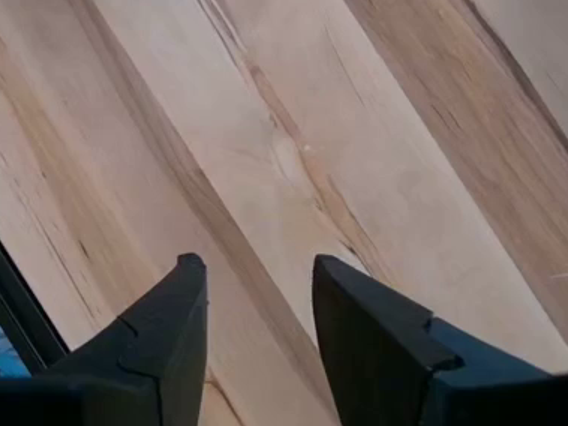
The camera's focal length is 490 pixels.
Work out how much farther the spot at pixel (424,30) lies from the camera than the spot at pixel (435,407) does.

143 millimetres

Could you estimate how far the spot at pixel (77,303) is from the camera?

210 millimetres

Give me the depth of the spot at pixel (453,137).

209 millimetres

Guess how far the spot at pixel (522,191) is from the lens.

212 millimetres

